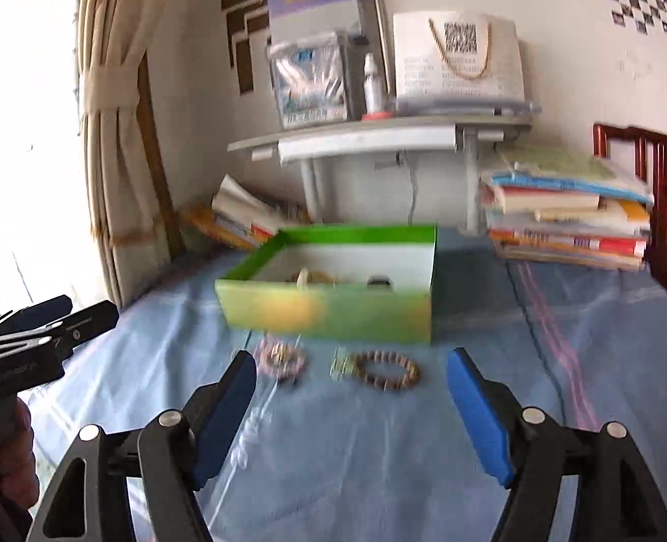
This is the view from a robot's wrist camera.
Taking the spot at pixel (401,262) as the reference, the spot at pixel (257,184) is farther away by 0.280 m.
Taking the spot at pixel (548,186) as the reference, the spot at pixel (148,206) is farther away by 0.179 m.
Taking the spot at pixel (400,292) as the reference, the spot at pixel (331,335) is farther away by 0.058 m.
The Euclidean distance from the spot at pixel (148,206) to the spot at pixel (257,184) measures 0.299 m.
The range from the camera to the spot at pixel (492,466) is 0.062 m.
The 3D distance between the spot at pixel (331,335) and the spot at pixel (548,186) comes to 0.374 m.
